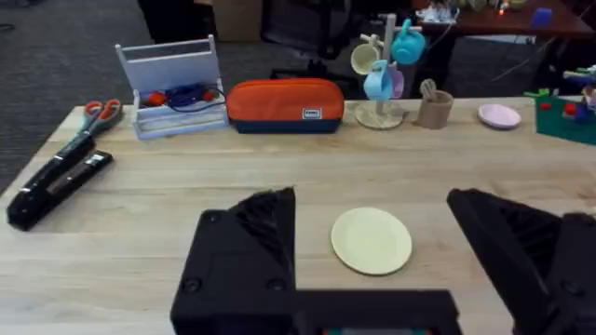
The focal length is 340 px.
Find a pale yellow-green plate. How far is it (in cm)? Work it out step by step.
Pixel: (372, 239)
Opposite edges: (334, 222), (408, 259)
Apparent span = √((408 - 334)² + (259 - 222)²) = 83 px
Real span ≈ 11.7 cm
Distance = focal length × real span / apparent span = 340 × 11.7 / 83 = 47.9 cm
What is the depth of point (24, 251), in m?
0.495
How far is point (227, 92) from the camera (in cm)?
250.7
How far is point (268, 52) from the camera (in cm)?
298.8
